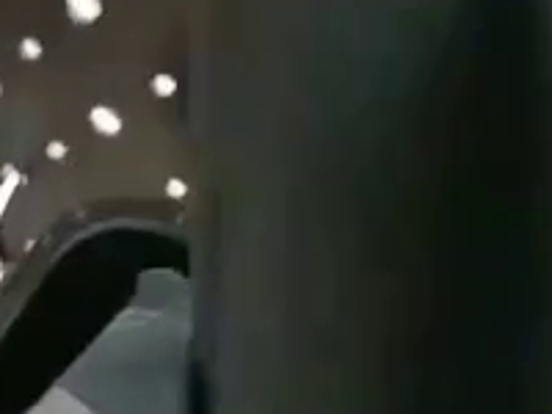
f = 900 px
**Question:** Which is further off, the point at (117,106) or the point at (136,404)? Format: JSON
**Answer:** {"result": "point at (117,106)"}

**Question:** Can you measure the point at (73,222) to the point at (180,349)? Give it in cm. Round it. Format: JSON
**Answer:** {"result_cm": 7}

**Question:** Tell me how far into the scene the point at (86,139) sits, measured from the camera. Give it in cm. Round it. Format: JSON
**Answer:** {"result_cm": 16}

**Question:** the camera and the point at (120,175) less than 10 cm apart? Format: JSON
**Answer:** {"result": false}

